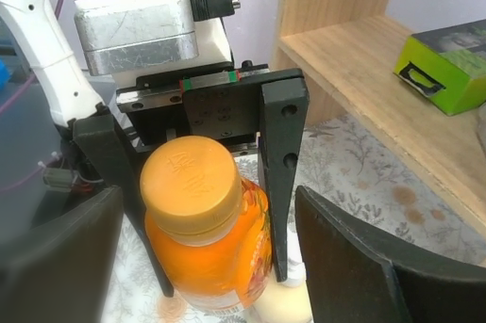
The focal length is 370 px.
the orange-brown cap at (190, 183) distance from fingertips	0.5 in
